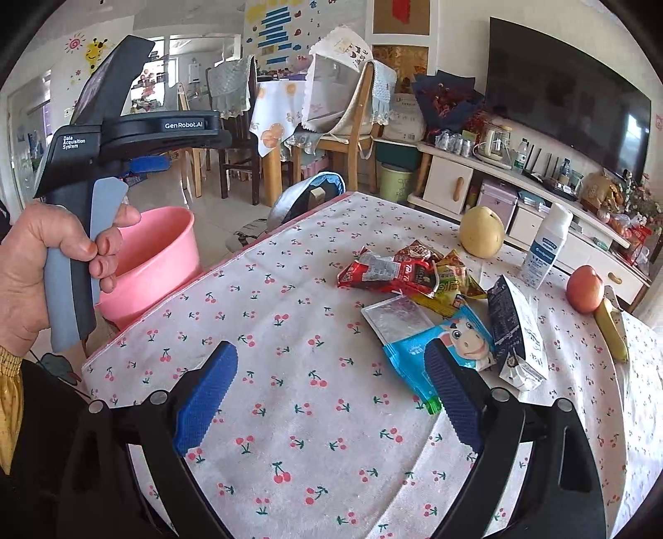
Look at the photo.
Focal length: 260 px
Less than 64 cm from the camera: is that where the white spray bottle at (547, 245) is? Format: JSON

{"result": true}

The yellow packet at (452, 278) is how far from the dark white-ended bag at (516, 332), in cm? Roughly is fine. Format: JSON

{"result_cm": 10}

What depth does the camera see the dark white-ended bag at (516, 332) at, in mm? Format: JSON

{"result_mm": 191}

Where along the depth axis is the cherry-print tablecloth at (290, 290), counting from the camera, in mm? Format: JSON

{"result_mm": 289}

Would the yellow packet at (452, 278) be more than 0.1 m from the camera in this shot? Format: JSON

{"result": true}

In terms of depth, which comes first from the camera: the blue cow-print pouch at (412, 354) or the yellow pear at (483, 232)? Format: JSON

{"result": "blue cow-print pouch"}

